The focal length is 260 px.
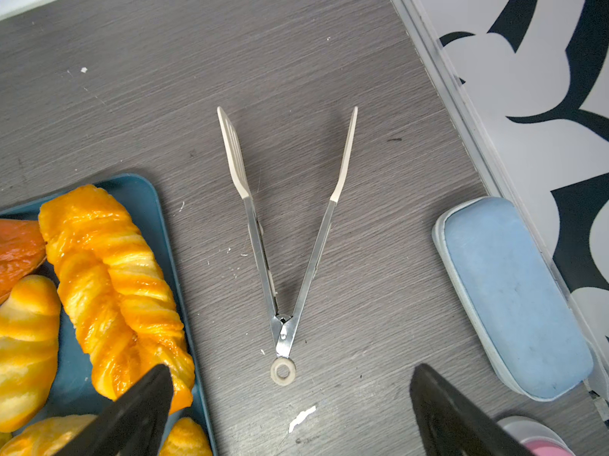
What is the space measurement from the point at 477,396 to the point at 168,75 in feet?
1.593

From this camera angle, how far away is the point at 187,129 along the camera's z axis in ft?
0.987

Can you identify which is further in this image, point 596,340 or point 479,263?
point 596,340

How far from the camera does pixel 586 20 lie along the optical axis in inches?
8.99

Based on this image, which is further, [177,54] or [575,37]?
[177,54]

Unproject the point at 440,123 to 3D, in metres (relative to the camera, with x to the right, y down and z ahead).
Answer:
(0.160, -0.116, 0.314)

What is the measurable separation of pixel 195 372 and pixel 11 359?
0.164m

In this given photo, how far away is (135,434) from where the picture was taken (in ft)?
0.233

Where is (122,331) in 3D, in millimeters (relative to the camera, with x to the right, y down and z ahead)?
(-169, 90, 228)

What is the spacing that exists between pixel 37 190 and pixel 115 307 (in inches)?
6.99

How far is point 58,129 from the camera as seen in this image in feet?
0.970

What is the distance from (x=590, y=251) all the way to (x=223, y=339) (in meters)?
0.405

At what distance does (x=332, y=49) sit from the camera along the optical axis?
32.5 cm

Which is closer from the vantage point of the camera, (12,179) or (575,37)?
(575,37)

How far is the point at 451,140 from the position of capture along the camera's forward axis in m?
0.310

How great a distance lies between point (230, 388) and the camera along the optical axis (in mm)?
259

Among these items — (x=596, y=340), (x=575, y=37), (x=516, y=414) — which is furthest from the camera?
(x=596, y=340)

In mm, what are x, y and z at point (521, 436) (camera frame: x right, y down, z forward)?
(200, 181, 244)

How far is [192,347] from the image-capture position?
0.821 feet

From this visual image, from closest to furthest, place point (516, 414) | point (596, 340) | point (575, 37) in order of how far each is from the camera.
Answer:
point (575, 37) < point (516, 414) < point (596, 340)

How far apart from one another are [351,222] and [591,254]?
261mm

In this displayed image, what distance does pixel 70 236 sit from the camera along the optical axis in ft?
0.776

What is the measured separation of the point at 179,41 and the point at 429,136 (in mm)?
328
